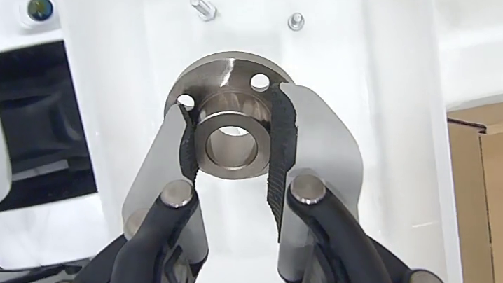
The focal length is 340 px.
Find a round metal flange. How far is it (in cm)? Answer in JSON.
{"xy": [226, 87], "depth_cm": 13.1}
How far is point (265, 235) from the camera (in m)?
0.288
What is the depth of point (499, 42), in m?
0.259
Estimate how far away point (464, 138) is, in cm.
21.6
